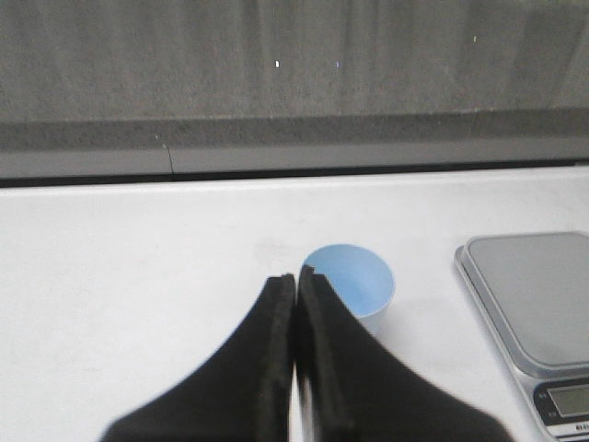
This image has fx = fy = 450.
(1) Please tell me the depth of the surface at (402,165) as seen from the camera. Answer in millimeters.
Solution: About 599 mm
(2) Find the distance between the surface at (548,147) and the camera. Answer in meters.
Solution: About 0.603 m
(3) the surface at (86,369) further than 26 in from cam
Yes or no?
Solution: No
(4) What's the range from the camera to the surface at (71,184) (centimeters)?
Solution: About 57.3 cm
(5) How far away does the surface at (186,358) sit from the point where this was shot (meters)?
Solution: About 0.385 m
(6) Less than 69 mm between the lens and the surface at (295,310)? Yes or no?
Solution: No
